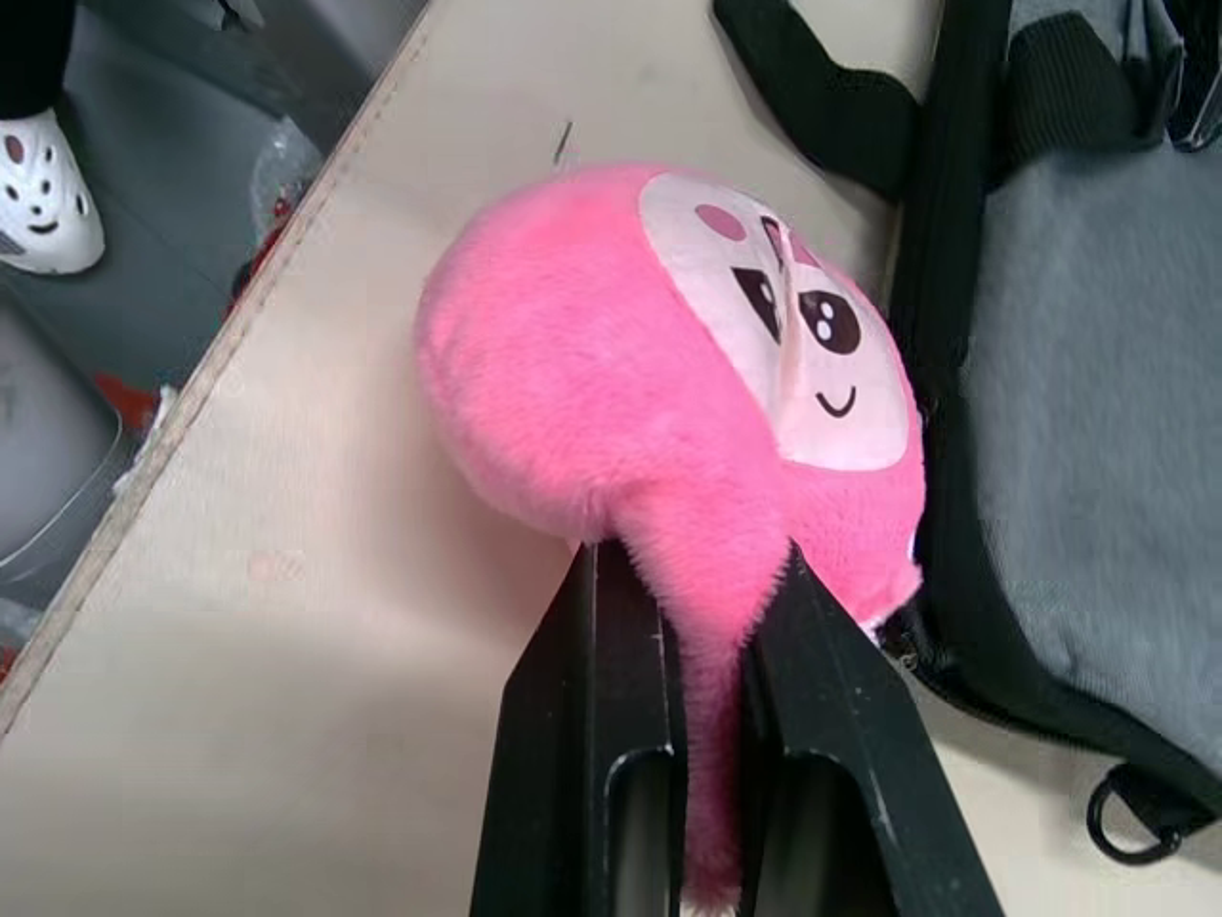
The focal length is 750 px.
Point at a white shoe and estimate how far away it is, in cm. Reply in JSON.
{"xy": [48, 214], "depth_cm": 59.5}
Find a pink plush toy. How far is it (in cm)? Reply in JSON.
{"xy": [652, 373], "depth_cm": 7.7}
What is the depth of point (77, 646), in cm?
9.1
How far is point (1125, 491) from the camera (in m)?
0.13
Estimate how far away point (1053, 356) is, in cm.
14.1
